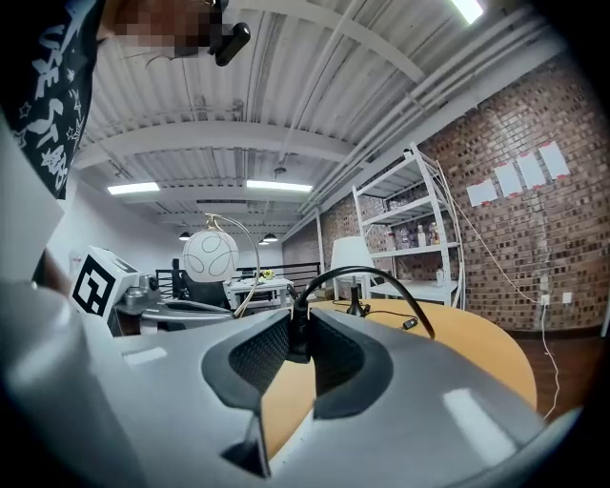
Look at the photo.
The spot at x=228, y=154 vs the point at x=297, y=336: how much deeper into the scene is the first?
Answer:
1.82 m.
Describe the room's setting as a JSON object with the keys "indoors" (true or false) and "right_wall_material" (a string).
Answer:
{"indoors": true, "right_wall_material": "brick"}
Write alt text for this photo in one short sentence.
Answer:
A wide-angle view past a grey gripper holding a black cord, in a workshop-like room with a brick wall.
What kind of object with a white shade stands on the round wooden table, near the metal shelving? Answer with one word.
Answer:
Lamp
